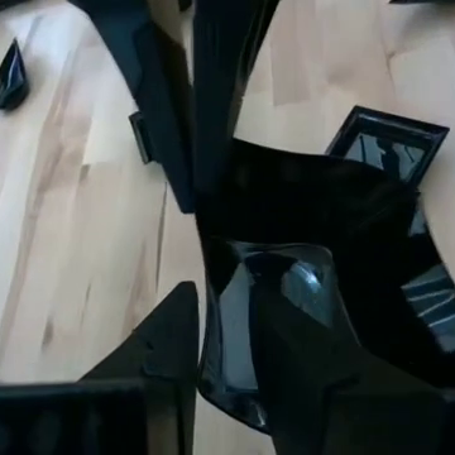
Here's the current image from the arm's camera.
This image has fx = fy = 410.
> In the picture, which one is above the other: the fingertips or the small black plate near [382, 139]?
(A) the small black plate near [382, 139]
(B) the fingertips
(A) the small black plate near [382, 139]
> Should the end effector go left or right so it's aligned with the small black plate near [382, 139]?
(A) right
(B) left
(A) right
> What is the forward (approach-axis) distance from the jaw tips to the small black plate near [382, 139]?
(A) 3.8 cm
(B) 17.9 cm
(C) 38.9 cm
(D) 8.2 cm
(B) 17.9 cm
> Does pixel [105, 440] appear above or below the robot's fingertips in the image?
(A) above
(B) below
(B) below
